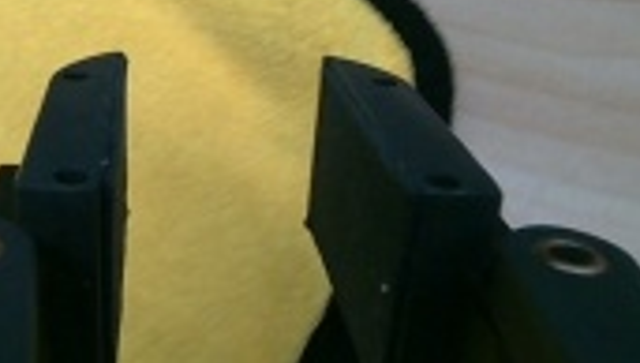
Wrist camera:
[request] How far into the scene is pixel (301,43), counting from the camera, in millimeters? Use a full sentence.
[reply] Pixel (301,43) sits 174 mm from the camera.
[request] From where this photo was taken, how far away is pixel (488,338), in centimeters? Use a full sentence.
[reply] Measured from the camera, pixel (488,338) is 8.0 cm away.
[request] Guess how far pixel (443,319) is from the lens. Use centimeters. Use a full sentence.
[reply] Seen from the camera, pixel (443,319) lies at a depth of 8.2 cm.
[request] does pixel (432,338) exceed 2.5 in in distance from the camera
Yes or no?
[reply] yes
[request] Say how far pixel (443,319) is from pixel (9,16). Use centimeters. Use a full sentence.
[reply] distance from pixel (443,319) to pixel (9,16) is roughly 12.4 cm
